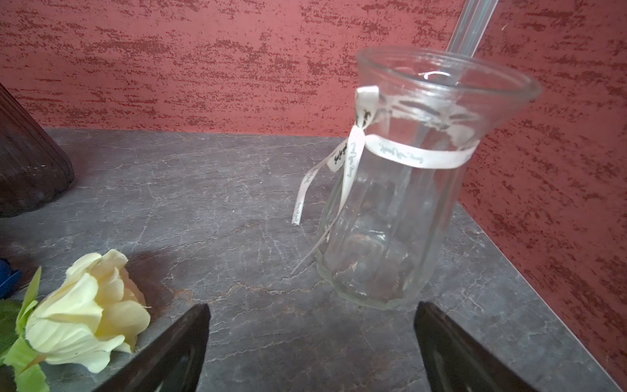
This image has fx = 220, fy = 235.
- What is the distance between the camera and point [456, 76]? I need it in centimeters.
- 14.7 cm.
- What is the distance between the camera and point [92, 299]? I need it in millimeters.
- 131 mm.
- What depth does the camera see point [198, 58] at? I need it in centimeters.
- 36.5 cm.
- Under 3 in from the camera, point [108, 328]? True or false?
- False.
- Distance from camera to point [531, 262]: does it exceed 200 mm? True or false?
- True.
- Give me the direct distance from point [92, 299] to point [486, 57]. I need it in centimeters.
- 54.1 cm.
